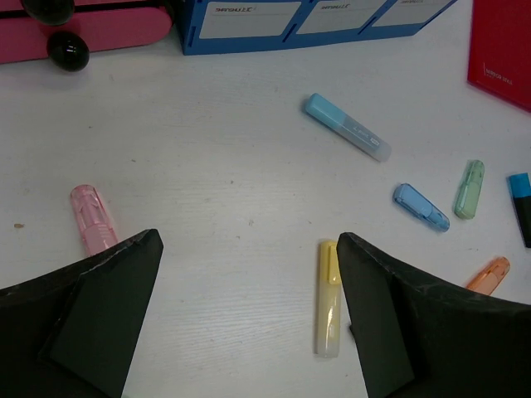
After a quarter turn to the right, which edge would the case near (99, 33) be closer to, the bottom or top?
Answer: Top.
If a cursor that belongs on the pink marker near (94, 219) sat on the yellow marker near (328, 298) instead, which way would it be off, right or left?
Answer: Right.
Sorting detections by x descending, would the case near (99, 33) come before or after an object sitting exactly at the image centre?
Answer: After.
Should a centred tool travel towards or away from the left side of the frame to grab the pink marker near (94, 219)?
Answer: Towards.
